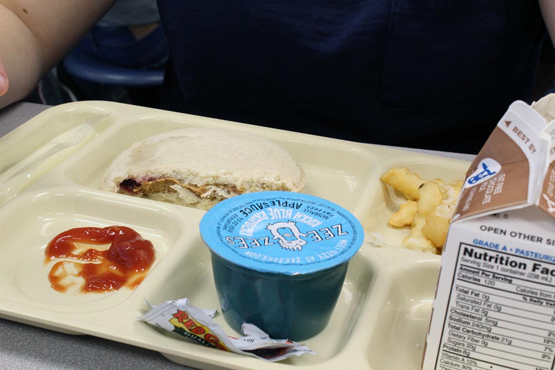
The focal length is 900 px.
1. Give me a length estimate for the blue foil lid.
0.074 m
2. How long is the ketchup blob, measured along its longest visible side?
0.055 m
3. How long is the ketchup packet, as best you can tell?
0.074 m
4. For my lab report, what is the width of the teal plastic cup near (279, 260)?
0.069 m
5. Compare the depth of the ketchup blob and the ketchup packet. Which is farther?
the ketchup blob
